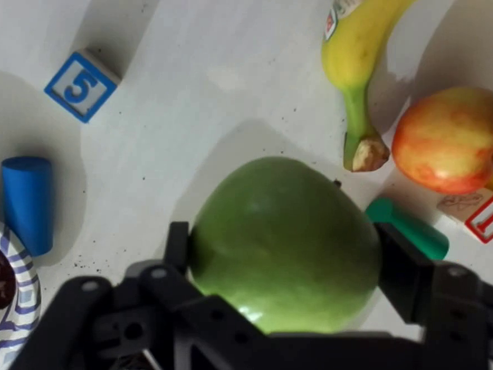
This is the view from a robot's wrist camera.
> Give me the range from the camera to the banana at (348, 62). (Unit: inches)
9.4 inches
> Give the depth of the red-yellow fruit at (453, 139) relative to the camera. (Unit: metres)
0.234 metres
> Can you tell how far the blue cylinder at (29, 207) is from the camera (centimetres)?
25.7 centimetres
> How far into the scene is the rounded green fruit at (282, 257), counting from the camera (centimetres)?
13.7 centimetres
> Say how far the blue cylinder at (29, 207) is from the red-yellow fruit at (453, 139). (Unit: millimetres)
256 millimetres
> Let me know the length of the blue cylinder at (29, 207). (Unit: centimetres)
6.4 centimetres
